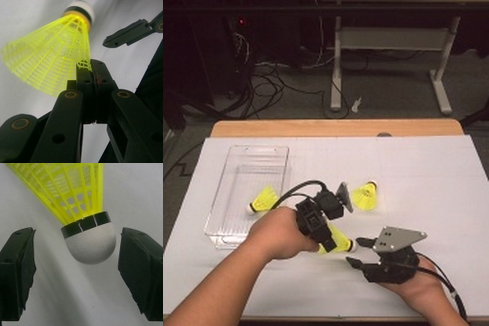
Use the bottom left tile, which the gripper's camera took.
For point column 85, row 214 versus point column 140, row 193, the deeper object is point column 140, row 193.
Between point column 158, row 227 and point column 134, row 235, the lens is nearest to point column 134, row 235.
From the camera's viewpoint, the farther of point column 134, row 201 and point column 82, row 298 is point column 134, row 201.
